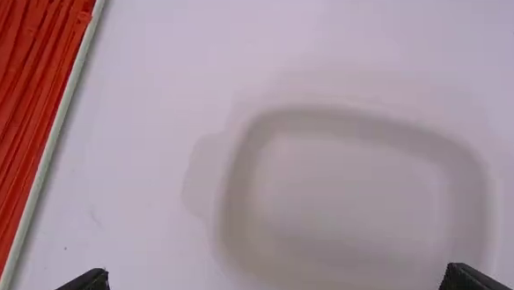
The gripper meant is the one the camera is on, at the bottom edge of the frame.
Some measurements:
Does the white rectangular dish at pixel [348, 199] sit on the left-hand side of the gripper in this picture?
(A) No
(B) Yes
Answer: (A)
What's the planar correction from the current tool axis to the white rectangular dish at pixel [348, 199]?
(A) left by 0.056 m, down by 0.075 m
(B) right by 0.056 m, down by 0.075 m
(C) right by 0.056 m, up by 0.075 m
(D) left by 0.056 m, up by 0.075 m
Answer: (B)
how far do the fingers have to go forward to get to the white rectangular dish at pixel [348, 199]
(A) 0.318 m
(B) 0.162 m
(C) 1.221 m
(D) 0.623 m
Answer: (B)
